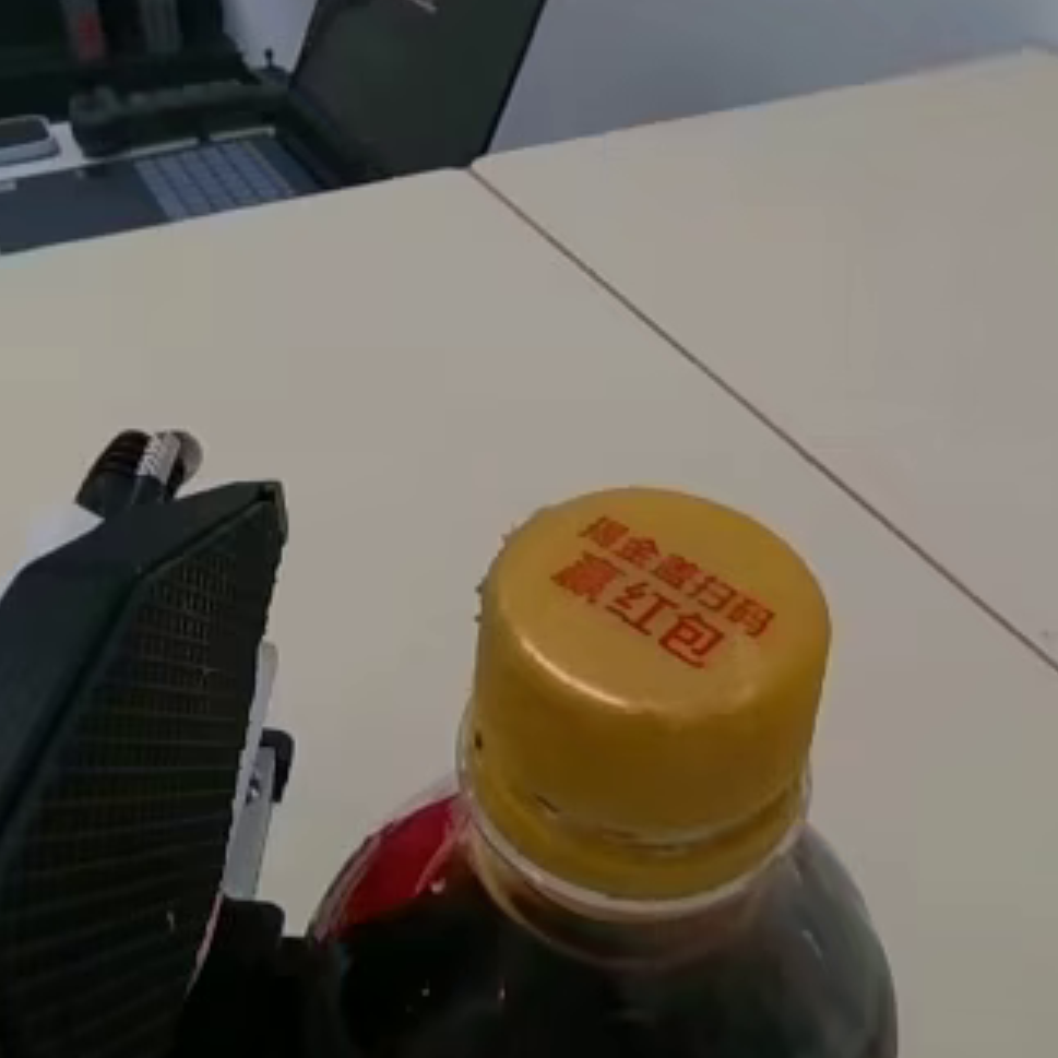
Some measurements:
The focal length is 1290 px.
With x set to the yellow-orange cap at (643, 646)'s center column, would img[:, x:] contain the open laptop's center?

No.

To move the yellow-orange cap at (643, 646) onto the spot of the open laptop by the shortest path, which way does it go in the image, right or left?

Left.

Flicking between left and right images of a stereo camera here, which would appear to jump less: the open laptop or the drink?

The open laptop.

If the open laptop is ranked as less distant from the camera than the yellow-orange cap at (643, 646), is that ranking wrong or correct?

Wrong.

